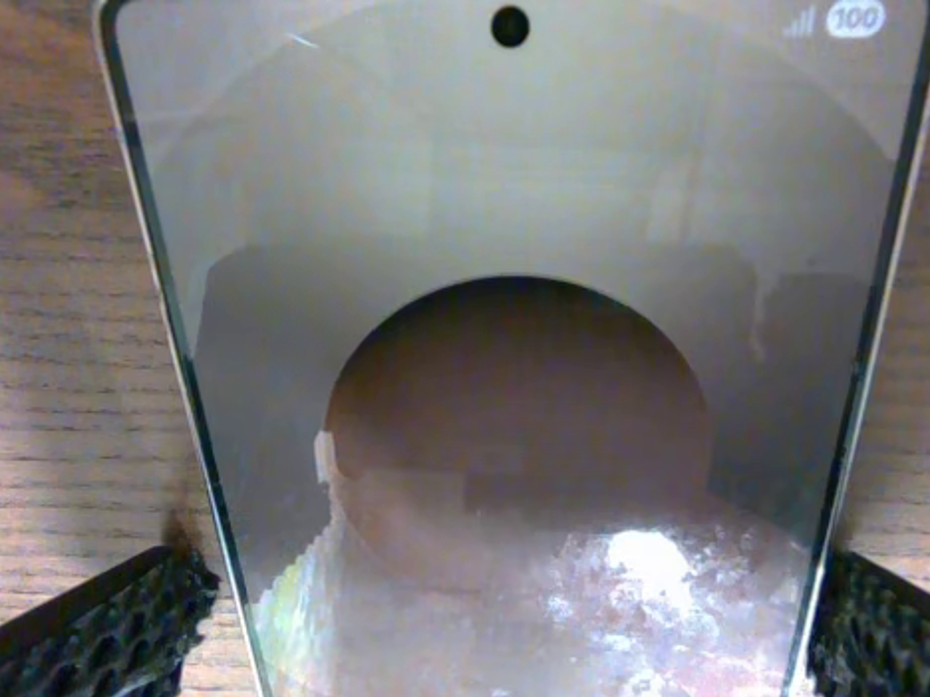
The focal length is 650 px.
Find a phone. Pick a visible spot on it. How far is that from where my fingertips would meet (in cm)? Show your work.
Where the fingertips would meet: at (500, 586), depth ≈ 9.5 cm
Phone: at (525, 215), depth ≈ 7.0 cm
Forward = object depth - fingertip depth = 7.0 - 9.5 = -2.5 cm
Right of the fingertips ≈ 0.3 cm
Down from the fingertips ≈ -4.9 cm
Total distance = √(forward² + right² + down²) = √((-2.5)² + 0.3² + (-4.9)²) = 5.5 cm
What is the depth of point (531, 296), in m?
0.074
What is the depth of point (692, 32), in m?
0.063
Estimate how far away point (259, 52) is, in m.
0.064
